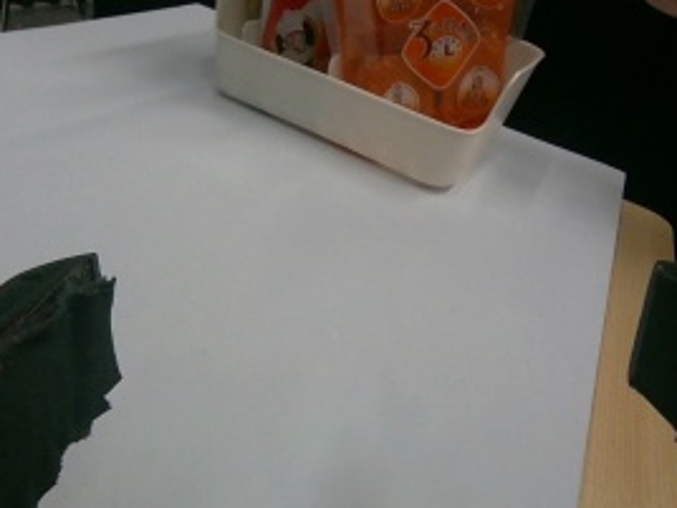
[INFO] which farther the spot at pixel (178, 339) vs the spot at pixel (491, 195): The spot at pixel (491, 195)
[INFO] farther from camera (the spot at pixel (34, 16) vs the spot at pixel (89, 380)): The spot at pixel (34, 16)
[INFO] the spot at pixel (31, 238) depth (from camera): 26 cm
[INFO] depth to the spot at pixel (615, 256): 39 cm
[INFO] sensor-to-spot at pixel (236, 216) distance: 31 cm
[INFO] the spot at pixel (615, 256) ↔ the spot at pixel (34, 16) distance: 243 cm
